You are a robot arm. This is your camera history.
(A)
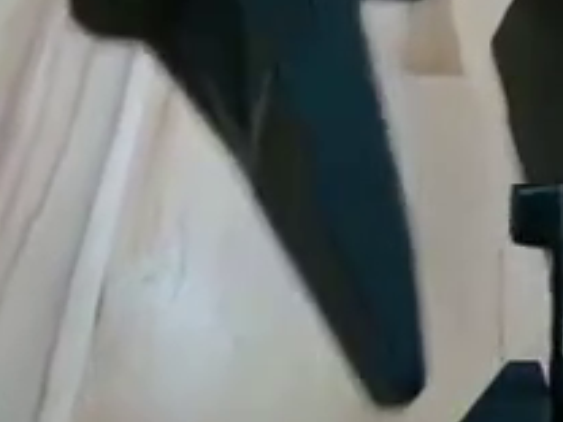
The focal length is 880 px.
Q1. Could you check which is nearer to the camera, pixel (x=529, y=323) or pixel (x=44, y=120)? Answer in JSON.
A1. {"answer": "pixel (x=529, y=323)"}

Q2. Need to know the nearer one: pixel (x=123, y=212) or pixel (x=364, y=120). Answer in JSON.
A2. {"answer": "pixel (x=364, y=120)"}

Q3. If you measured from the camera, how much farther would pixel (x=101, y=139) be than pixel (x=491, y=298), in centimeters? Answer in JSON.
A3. {"answer_cm": 4.3}

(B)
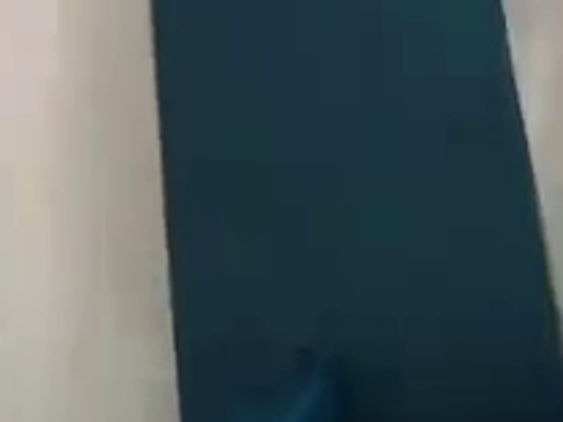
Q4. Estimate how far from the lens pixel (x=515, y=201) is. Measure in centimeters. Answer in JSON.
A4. {"answer_cm": 11.5}

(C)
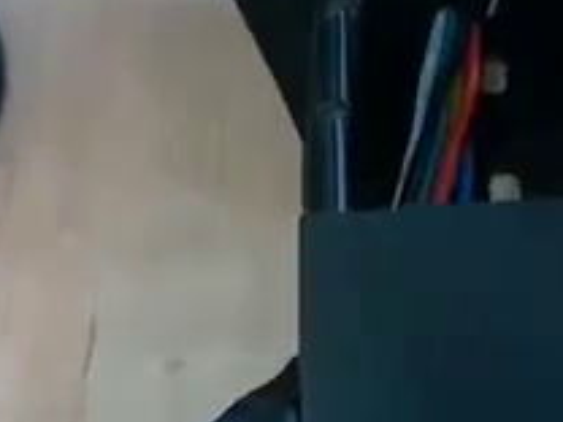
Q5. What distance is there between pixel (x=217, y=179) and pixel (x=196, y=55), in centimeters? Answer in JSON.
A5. {"answer_cm": 2.4}

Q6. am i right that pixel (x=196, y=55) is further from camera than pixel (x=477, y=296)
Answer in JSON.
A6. {"answer": true}

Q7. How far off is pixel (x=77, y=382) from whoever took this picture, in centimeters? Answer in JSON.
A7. {"answer_cm": 14.9}

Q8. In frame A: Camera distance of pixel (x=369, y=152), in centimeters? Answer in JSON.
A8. {"answer_cm": 9.0}

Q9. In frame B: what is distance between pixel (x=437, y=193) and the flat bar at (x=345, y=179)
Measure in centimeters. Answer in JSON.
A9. {"answer_cm": 1.3}

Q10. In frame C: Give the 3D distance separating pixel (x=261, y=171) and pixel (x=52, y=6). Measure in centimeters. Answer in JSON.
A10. {"answer_cm": 5.3}

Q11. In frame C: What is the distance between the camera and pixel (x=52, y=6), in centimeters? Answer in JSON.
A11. {"answer_cm": 17.5}

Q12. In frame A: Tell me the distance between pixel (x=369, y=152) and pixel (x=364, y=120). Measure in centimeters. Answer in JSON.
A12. {"answer_cm": 0.3}

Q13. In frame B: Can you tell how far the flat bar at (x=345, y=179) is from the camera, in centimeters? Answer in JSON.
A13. {"answer_cm": 12.0}

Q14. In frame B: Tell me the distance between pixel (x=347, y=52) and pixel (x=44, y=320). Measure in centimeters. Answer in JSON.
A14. {"answer_cm": 5.5}

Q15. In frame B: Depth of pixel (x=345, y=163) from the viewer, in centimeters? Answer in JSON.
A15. {"answer_cm": 12.1}

